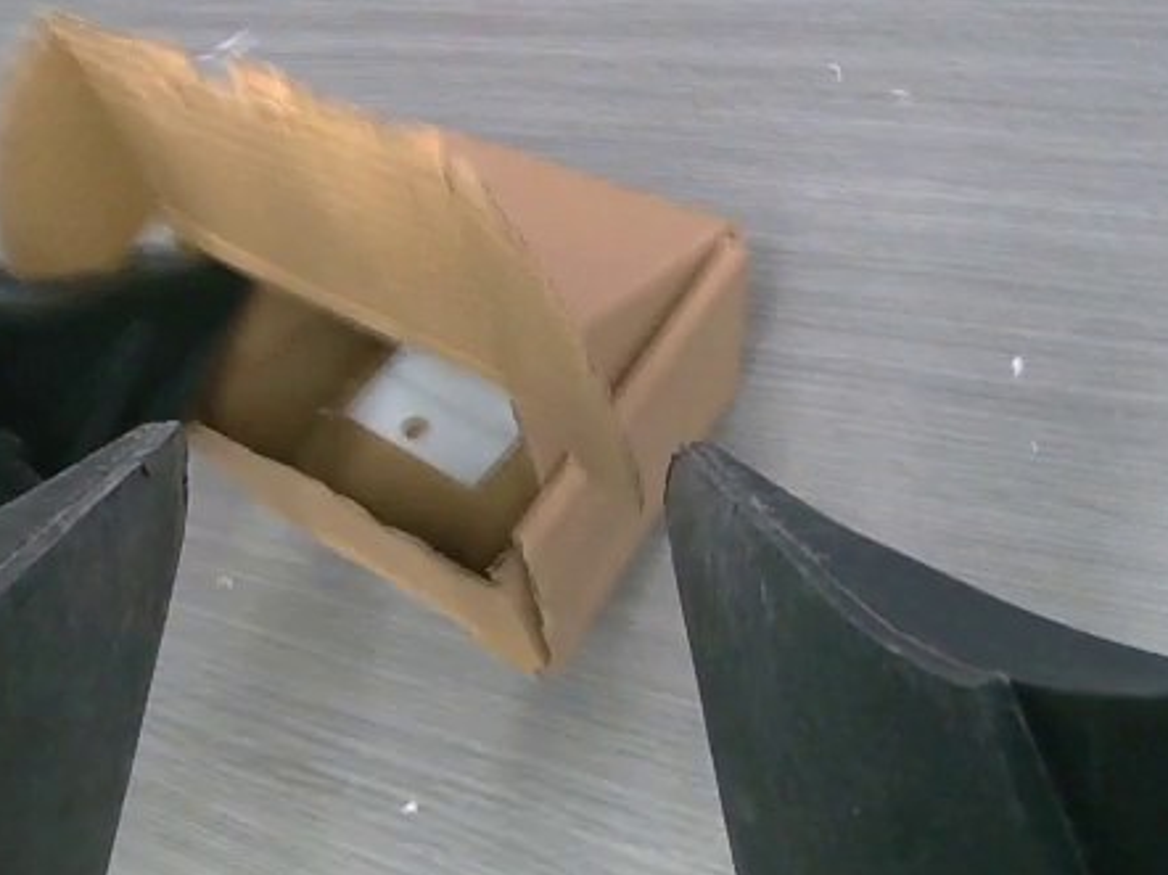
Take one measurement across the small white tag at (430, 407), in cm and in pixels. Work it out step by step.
True size ≈ 4.7 cm
Edge pixels: (377, 376), (509, 453)
Size in the image = √((509 − 377)² + (453 − 376)²) = 153 px
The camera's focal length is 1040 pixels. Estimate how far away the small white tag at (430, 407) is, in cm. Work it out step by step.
Distance from the camera = focal length × true size ÷ size in the image = 1040 × 4.7 ÷ 153 = 31.9 cm
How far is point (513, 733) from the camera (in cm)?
29.6
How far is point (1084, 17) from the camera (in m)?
0.302
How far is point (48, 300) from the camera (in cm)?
20.3
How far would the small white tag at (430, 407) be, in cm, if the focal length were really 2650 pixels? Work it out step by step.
Distance from the camera = focal length × true size ÷ size in the image = 2650 × 4.7 ÷ 153 = 81.4 cm
